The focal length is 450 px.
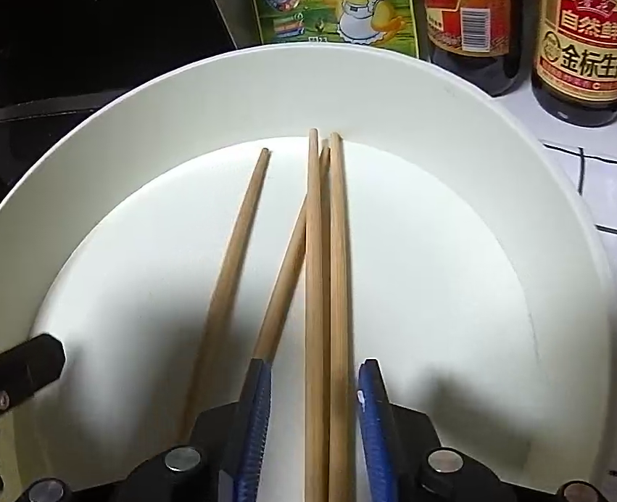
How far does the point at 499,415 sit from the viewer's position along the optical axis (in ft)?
0.471

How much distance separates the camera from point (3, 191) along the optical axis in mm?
327

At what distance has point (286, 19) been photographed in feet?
1.010

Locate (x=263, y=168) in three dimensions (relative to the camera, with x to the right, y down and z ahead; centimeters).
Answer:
(-2.4, -4.5, 23.8)

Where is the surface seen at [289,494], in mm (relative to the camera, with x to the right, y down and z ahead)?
(-7, 89, 146)

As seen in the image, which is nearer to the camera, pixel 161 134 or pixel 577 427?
pixel 577 427

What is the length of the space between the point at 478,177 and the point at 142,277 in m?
0.171

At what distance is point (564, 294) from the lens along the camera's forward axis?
0.128 m

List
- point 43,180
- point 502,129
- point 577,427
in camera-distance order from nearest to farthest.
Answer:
point 577,427 → point 502,129 → point 43,180

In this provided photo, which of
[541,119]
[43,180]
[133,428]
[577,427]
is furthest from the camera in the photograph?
[541,119]

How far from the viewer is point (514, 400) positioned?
145mm

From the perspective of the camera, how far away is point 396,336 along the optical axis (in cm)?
17.1

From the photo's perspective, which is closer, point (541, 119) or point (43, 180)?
point (43, 180)

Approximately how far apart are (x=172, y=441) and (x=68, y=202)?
0.154 metres

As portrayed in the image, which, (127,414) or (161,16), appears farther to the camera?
(161,16)

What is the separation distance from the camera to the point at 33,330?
224 mm

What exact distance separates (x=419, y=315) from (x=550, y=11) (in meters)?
0.185

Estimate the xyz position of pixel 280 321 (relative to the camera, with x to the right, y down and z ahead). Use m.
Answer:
(-0.012, 0.029, 0.184)

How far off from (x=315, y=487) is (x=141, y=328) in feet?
0.377

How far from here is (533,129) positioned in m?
0.247

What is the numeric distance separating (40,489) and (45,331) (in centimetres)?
18.9

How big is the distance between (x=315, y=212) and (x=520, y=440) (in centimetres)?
13.3

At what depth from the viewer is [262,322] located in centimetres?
18.9
